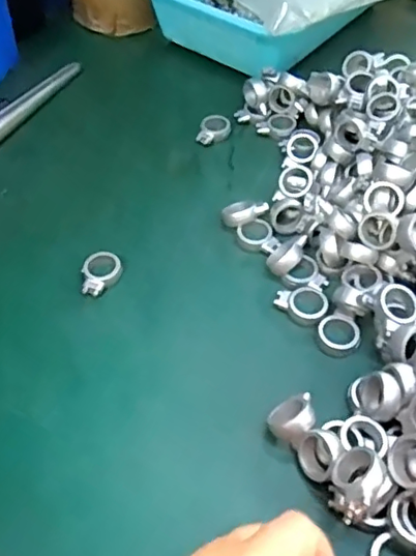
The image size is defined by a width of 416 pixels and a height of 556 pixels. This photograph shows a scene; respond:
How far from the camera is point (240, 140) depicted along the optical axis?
509 mm

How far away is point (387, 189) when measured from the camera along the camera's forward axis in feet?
1.311

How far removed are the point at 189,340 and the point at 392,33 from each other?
0.442m

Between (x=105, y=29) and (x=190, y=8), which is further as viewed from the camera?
(x=105, y=29)

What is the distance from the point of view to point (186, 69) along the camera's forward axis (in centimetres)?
57.9

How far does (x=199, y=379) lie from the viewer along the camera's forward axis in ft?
1.206

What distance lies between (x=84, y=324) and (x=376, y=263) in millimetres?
197

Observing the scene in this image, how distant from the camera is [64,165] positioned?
48.6 cm

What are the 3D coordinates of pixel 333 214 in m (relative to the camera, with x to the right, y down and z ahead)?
(0.084, -0.042, 0.398)

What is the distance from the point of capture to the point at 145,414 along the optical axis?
356 mm

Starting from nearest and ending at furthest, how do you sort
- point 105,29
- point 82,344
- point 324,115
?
point 82,344, point 324,115, point 105,29

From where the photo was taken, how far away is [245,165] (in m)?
0.492

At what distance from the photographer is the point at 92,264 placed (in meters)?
0.412

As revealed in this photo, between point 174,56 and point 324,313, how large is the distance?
1.116 ft

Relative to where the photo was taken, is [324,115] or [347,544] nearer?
[347,544]

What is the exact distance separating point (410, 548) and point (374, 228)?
0.196 meters

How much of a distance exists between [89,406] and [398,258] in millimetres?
217

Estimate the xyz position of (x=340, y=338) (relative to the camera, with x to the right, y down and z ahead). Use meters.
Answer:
(0.083, 0.037, 0.378)

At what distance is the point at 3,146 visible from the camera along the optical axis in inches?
19.84

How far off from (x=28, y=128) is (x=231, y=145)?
0.181m

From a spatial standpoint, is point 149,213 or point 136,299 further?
point 149,213

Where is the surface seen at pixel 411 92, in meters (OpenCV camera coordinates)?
(0.160, -0.146, 0.463)

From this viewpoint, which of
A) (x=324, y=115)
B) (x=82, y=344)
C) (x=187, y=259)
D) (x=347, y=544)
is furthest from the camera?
(x=324, y=115)
